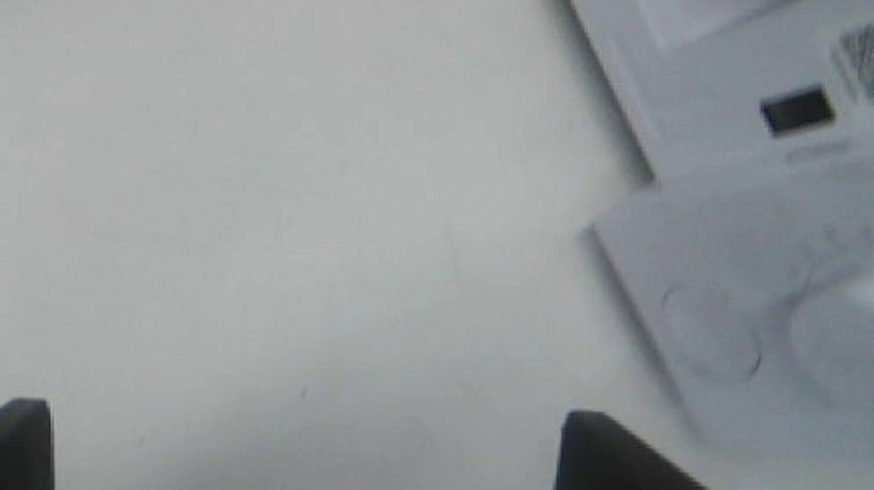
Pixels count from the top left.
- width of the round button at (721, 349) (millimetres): 36
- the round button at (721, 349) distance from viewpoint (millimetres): 285
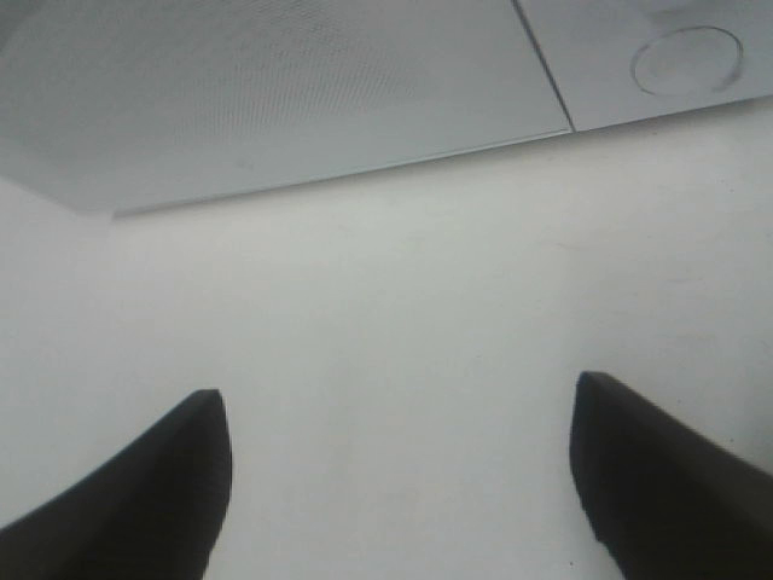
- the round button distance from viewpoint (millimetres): 215
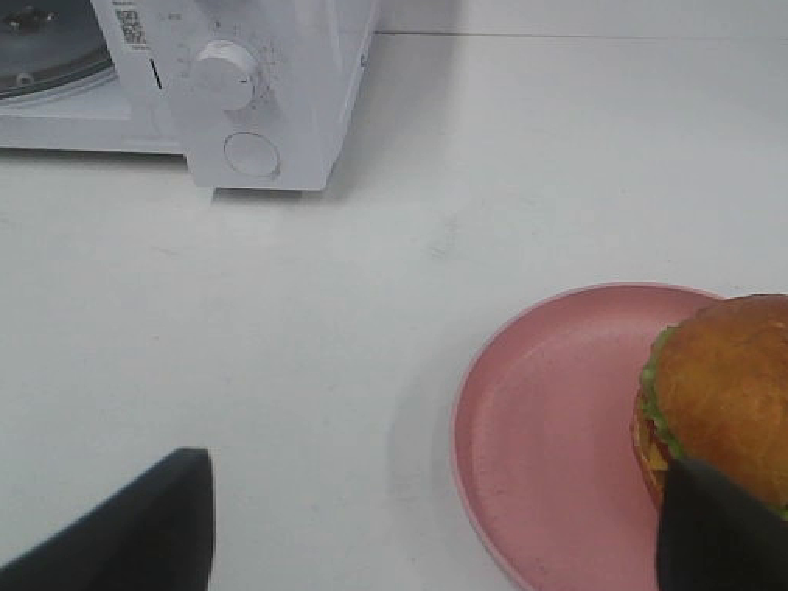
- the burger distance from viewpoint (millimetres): 294
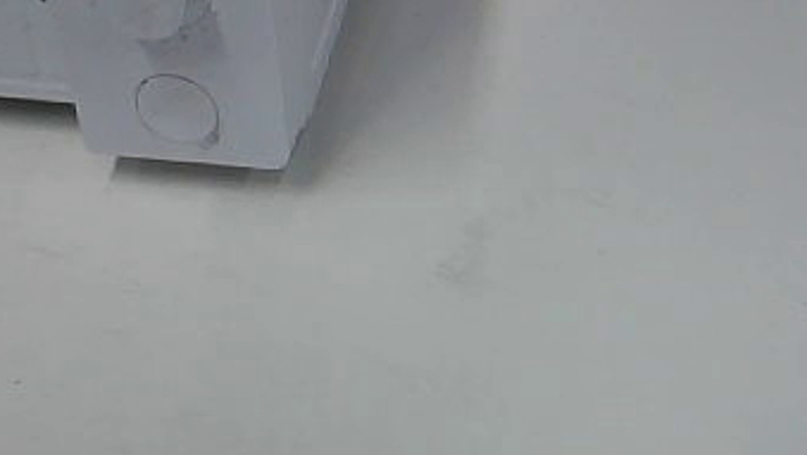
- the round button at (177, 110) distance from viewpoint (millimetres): 513
